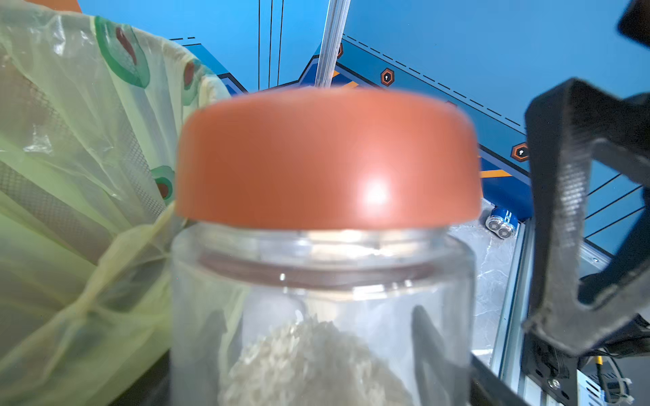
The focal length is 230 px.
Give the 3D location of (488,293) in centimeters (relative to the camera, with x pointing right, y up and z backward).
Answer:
(30.4, -15.8, -40.5)

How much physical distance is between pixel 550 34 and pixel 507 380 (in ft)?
1.899

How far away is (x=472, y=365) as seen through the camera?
68mm

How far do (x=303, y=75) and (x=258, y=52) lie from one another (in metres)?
0.202

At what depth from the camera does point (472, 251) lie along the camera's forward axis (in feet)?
1.487

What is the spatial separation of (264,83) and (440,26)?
46.6cm

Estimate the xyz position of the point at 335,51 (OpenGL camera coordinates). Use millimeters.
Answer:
(56, 446, -731)

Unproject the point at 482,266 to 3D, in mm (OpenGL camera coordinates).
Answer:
(319, -123, -439)

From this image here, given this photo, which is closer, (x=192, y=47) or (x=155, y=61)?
(x=155, y=61)

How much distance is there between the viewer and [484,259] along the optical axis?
1.481ft

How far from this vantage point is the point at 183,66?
0.145m

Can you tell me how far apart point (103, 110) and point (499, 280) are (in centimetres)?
60.3

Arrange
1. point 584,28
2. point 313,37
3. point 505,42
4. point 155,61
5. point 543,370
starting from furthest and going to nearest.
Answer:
point 313,37, point 505,42, point 584,28, point 543,370, point 155,61

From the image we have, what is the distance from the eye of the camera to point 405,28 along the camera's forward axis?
593 mm

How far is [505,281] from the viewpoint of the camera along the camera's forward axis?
430 mm

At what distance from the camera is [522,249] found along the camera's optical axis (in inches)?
19.30

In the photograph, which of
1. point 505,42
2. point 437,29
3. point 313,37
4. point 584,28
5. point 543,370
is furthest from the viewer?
point 313,37

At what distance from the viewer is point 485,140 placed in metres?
0.584

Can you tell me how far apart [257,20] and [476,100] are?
21.93 inches

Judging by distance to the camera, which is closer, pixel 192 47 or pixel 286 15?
pixel 192 47

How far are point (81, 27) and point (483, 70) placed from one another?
680 millimetres

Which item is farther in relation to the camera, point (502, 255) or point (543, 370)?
point (502, 255)

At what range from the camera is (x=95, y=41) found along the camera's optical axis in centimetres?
15.4
